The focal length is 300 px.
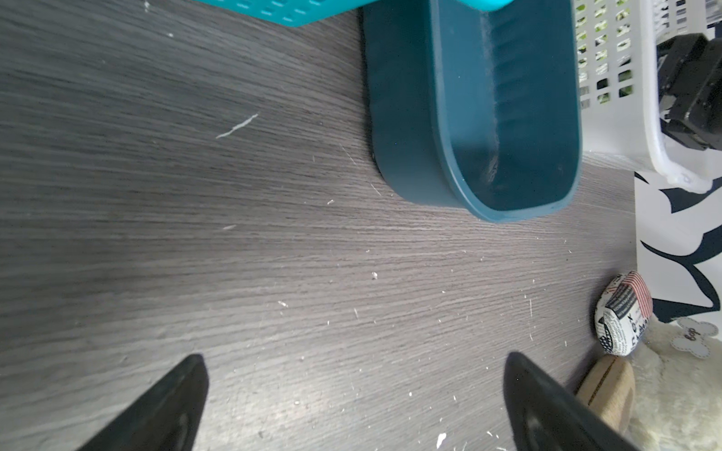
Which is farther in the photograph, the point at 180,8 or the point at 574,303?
the point at 574,303

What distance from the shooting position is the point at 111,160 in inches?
4.43

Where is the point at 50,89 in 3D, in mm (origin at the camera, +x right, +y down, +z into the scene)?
(-112, -46, 101)

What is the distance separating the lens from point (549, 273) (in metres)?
0.35

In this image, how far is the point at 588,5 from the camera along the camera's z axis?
228 millimetres

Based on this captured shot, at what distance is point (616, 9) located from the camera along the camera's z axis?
21.1cm

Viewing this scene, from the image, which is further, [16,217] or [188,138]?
[188,138]

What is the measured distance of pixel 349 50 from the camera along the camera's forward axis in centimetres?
17.9

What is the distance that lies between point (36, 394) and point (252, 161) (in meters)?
0.11

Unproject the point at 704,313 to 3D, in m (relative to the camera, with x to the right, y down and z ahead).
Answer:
(0.572, 0.136, 0.544)

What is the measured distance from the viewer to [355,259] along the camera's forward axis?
0.18 metres

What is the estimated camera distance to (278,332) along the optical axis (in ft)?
0.51

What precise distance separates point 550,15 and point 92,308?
32.3 cm

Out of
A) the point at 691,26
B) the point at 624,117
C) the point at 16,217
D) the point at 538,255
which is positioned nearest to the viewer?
the point at 16,217

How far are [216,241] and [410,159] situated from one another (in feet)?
0.33

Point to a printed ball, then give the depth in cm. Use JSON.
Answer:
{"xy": [621, 315], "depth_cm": 39.9}

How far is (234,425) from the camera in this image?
0.14m

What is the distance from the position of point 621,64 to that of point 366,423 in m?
0.28
